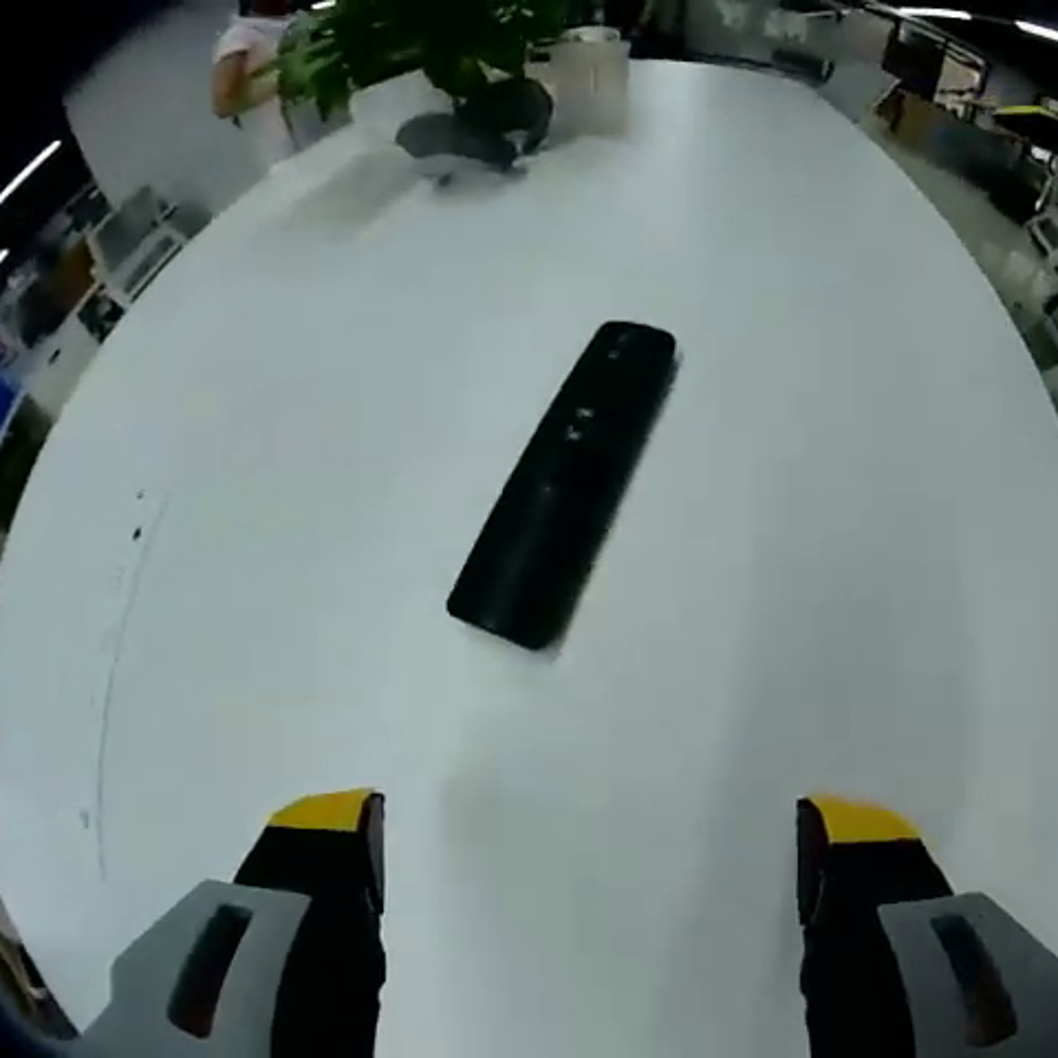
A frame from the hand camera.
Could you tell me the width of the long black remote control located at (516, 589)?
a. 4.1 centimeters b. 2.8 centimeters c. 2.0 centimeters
a.

